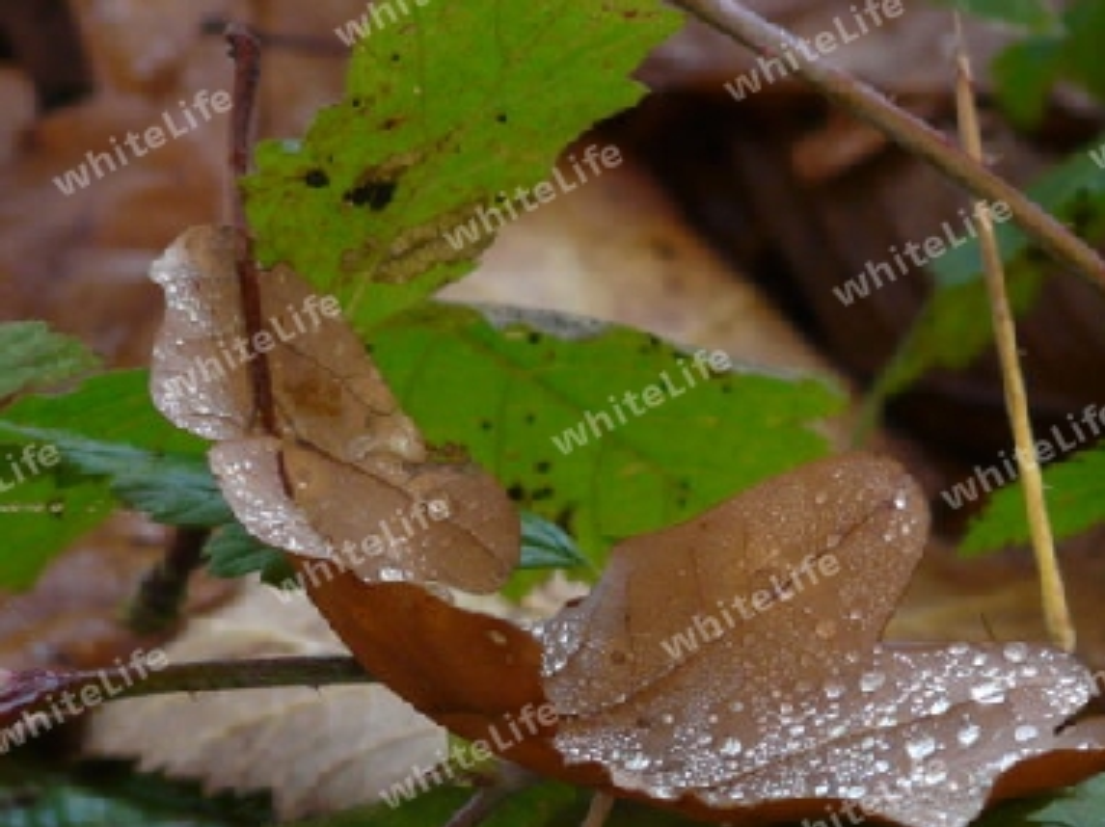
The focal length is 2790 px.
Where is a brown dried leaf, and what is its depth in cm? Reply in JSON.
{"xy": [660, 628], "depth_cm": 24.3}
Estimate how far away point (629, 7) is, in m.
0.257
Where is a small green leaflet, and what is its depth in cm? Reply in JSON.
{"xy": [597, 414], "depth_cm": 30.4}
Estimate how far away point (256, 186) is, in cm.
25.4
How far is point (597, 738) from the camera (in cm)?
23.5
